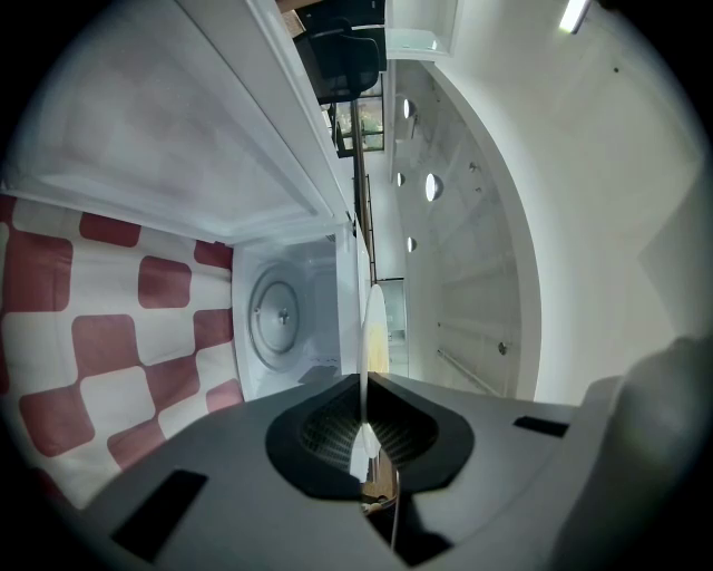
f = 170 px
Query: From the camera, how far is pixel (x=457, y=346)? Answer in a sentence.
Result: It's about 4.65 meters away.
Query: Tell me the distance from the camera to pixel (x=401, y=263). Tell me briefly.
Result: 6.20 meters or so.
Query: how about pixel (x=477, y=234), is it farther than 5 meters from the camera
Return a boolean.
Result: False
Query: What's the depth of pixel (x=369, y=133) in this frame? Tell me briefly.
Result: Around 4.91 meters.
